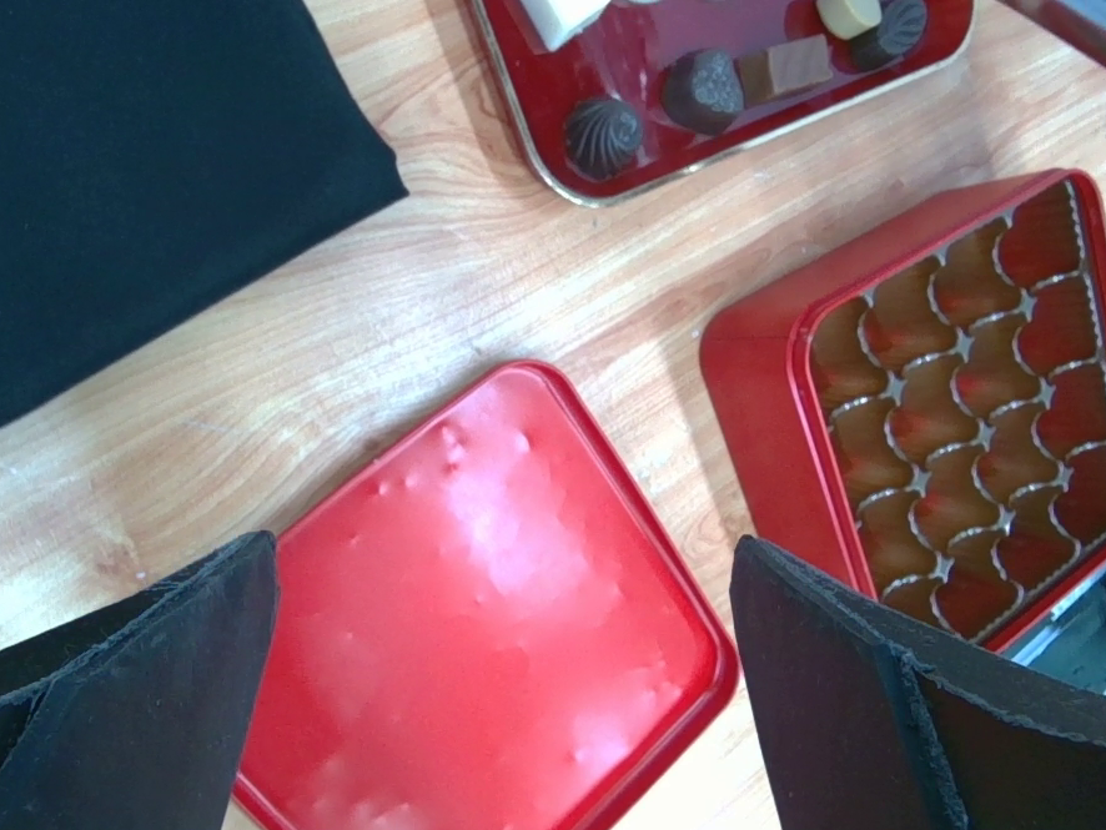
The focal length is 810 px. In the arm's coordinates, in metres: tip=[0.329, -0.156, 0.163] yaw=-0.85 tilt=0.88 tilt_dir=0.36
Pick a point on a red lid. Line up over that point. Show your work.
Red lid: pixel (498, 678)
Spot straight below the gripper: (340, 481)
Gap right in the picture: about 0.063 m
Gap up in the picture: about -0.081 m
Picture right, in the arm's axes = (cos(yaw), sin(yaw)) = (cos(-0.85), sin(-0.85)) = (0.660, -0.751)
Picture up, in the arm's axes = (-sin(yaw), cos(yaw)) = (0.751, 0.660)
Move = gap right * picture right + gap up * picture up = 0.063 * (0.660, -0.751) + (-0.081) * (0.751, 0.660) = (-0.019, -0.101) m
New position = tip + move = (0.329, -0.156) + (-0.019, -0.101) = (0.310, -0.257) m
Length of the move = sqrt((-0.019)^2 + (-0.101)^2) = 0.103 m
Lined up already (within 0.02 m)? 0.103 >= 0.02, so no
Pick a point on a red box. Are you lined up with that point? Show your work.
Red box: pixel (920, 370)
Spot straight below the gripper: (340, 481)
Gap right in the picture: about 0.240 m
Gap up in the picture: about 0.043 m
Picture right, in the arm's axes = (cos(yaw), sin(yaw)) = (cos(-0.85), sin(-0.85)) = (0.660, -0.751)
Picture up, in the arm's axes = (-sin(yaw), cos(yaw)) = (0.751, 0.660)
Move = gap right * picture right + gap up * picture up = 0.240 * (0.660, -0.751) + 0.043 * (0.751, 0.660) = (0.191, -0.152) m
New position = tip + move = (0.329, -0.156) + (0.191, -0.152) = (0.520, -0.308) m
Length of the move = sqrt(0.191^2 + (-0.152)^2) = 0.244 m
Lined up (within 0.02 m)? 0.244 >= 0.02, so no
